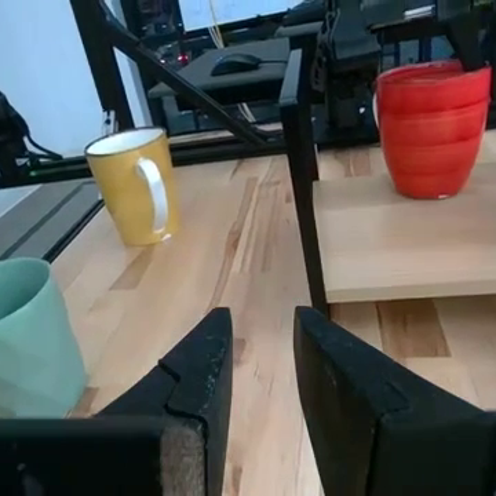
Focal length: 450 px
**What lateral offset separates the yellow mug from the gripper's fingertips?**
left by 4.3 inches

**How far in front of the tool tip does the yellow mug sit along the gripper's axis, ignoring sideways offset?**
14.5 inches

